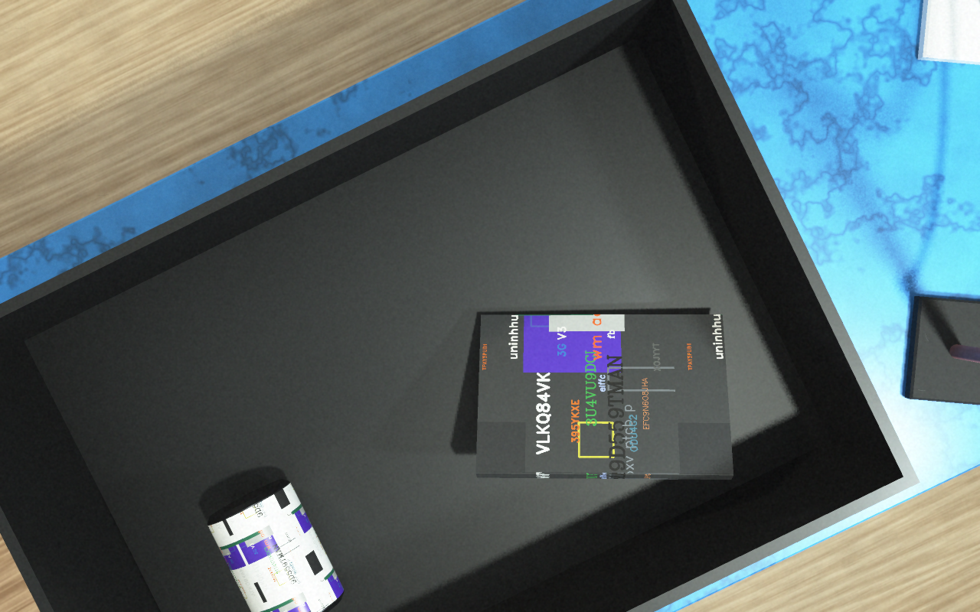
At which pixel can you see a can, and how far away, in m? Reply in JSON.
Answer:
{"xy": [276, 552], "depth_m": 0.878}

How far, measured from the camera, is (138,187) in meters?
1.644

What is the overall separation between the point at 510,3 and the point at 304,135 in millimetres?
778

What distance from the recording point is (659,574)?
2.713ft

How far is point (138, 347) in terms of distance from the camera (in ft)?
3.104

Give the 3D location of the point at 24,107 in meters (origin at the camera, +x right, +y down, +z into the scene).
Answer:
(-0.692, -0.295, 1.641)

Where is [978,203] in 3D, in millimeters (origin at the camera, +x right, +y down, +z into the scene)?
(418, -87, 944)

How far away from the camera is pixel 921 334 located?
93.3 centimetres

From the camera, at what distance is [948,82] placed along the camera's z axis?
3.088 ft

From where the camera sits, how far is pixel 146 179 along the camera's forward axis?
5.393ft

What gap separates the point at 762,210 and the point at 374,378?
1.161 feet

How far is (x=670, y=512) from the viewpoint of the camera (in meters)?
0.950

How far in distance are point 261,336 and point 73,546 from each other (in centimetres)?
22.3

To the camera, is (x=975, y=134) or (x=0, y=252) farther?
(x=0, y=252)

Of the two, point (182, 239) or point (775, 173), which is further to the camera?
point (775, 173)

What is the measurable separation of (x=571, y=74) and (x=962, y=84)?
1.092ft

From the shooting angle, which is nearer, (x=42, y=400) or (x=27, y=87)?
(x=42, y=400)

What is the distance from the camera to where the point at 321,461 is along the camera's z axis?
949mm
